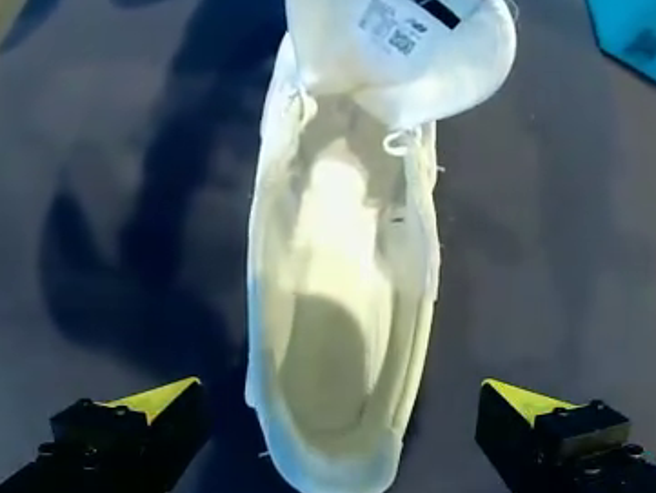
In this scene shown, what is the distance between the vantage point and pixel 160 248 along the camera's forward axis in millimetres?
237

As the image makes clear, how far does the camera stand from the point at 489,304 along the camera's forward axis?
23.7 cm

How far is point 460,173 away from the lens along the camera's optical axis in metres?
0.251

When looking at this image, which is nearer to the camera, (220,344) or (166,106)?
(220,344)

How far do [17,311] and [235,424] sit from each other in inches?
7.67

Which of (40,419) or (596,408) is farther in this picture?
(40,419)

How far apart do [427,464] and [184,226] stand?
0.226m

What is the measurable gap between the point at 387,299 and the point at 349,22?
156mm

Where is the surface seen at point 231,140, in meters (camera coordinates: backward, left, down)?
(-0.249, 0.066, -0.072)

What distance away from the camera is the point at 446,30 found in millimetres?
108

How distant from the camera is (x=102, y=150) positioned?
246mm

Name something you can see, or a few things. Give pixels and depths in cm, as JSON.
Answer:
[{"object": "tongue", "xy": [402, 4], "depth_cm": 10.9}, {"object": "shoe", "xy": [346, 237], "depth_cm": 22.9}]

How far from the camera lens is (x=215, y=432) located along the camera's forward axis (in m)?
0.219

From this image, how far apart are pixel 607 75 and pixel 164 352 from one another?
1.480ft

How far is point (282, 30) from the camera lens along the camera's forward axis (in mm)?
266

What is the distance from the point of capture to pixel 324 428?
0.216 meters

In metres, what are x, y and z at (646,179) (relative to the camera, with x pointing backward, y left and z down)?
(-0.259, -0.292, -0.063)

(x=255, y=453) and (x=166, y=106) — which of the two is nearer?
(x=255, y=453)
